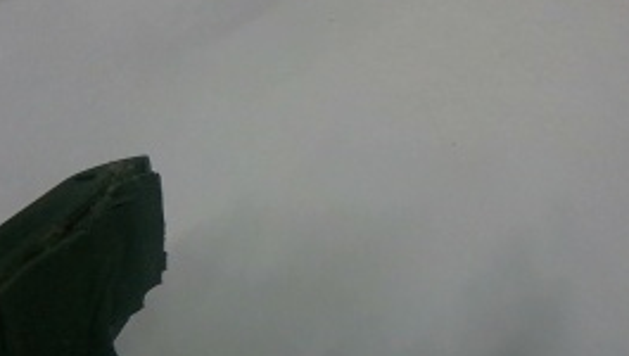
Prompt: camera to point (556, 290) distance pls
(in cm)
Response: 15.1 centimetres.

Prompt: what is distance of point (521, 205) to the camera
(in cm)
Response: 17.0 centimetres.

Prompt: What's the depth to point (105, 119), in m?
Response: 0.191 metres.

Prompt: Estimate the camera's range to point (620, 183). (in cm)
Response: 17.6 centimetres.

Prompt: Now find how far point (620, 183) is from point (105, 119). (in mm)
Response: 186 millimetres.

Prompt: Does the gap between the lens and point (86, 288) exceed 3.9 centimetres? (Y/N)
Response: Y.

